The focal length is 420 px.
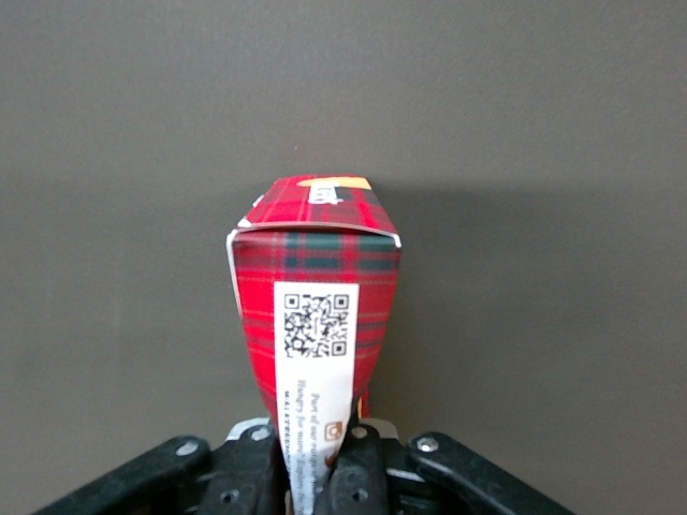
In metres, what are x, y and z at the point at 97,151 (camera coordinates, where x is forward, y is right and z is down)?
(0.193, -0.117, -0.052)

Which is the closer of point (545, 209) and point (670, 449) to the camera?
point (545, 209)

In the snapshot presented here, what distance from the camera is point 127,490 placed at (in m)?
0.092

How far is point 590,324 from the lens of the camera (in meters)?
0.213

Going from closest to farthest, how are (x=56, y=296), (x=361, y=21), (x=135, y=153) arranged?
1. (x=361, y=21)
2. (x=135, y=153)
3. (x=56, y=296)

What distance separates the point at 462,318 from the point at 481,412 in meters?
0.060

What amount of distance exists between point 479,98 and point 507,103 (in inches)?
0.49

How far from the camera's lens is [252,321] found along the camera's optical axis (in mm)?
100

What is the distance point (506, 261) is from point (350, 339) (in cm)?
13.2

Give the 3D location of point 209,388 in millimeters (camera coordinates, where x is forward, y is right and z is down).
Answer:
(234, -77, 71)

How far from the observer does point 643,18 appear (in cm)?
16.9

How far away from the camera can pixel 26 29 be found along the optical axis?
178 mm

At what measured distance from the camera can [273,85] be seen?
182 mm

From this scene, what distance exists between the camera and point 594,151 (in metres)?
0.186

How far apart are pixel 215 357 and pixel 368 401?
8.8 centimetres

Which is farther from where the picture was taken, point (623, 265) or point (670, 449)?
point (670, 449)

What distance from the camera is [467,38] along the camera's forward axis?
0.568 feet

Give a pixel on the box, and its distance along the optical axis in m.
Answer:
(313, 295), 0.094 m
